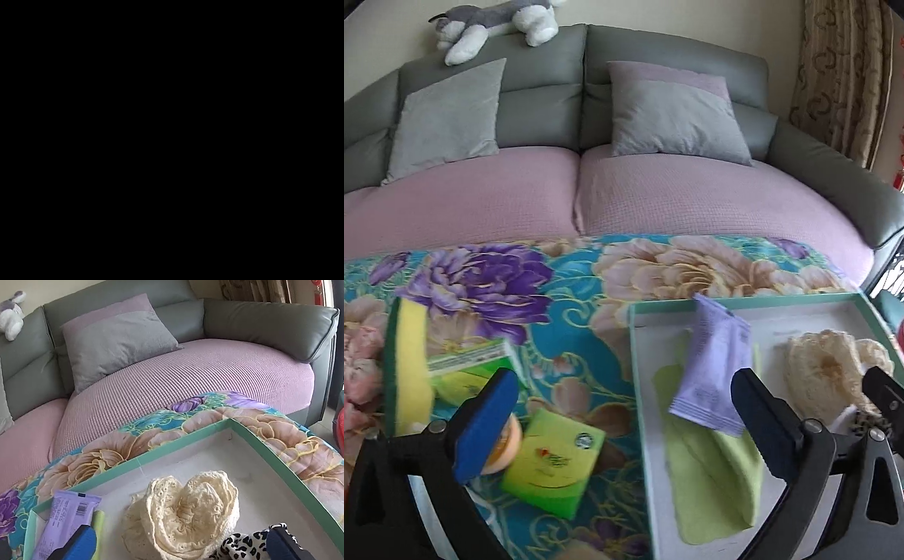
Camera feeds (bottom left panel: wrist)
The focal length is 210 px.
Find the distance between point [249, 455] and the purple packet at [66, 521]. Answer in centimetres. 21
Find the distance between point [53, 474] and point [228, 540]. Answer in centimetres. 31
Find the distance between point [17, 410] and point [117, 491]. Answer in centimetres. 83
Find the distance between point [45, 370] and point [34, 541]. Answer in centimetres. 84
